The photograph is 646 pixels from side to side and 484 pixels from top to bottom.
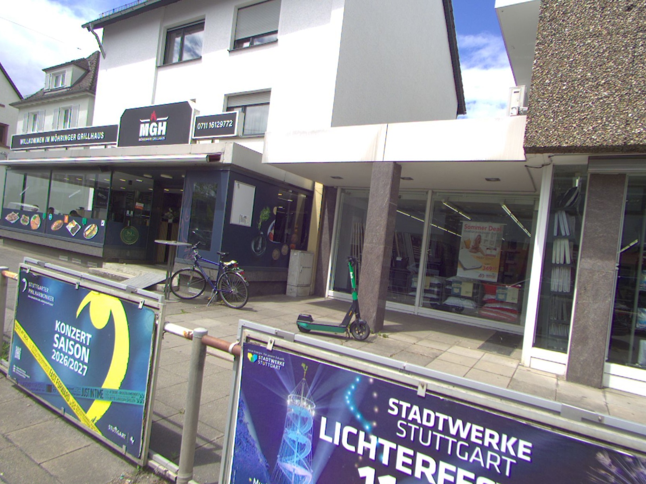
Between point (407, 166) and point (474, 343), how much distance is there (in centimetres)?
318

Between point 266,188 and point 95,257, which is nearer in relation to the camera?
point 266,188

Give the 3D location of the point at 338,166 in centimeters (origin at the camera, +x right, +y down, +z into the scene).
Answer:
(30, -141, 776)

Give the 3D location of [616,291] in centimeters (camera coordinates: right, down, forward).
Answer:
(393, 64, 524)

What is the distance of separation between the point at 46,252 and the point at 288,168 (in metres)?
8.72

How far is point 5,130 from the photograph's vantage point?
31.6 m

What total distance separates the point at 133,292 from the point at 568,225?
8.04 m

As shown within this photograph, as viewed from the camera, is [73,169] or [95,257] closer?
[95,257]

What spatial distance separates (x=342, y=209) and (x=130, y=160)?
16.9 ft

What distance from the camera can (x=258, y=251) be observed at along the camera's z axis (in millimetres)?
9056

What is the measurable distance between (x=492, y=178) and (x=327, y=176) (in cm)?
353

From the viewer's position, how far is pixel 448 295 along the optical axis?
935cm

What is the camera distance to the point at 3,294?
21.7 ft

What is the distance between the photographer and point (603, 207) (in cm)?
514

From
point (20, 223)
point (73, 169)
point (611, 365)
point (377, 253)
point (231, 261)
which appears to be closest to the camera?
point (611, 365)

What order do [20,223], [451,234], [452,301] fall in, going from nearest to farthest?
[452,301]
[20,223]
[451,234]

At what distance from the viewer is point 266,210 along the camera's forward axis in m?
9.21

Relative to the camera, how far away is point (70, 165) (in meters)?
11.5

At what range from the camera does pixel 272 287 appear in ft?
31.9

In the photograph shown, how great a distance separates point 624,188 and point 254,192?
6.56m

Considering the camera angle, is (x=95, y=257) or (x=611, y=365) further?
(x=95, y=257)

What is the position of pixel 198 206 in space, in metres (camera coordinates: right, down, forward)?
(-2.66, -0.73, 8.60)

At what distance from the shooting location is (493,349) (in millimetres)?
6517
